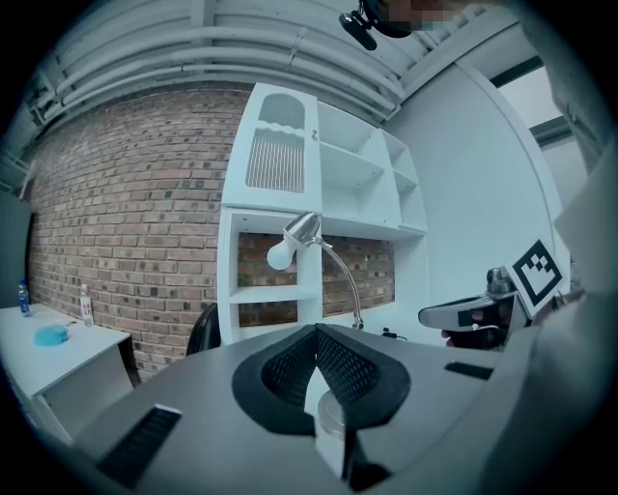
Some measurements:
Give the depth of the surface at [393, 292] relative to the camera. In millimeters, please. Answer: It's roughly 978 millimeters from the lens.
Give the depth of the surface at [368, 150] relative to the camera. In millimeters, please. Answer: It's roughly 737 millimeters from the lens.
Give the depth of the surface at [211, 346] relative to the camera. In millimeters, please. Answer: It's roughly 256 millimeters from the lens.
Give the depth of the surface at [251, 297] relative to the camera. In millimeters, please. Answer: It's roughly 375 millimeters from the lens.
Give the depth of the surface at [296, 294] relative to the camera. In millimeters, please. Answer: It's roughly 434 millimeters from the lens.
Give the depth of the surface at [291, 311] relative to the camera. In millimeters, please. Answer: It's roughly 685 millimeters from the lens.
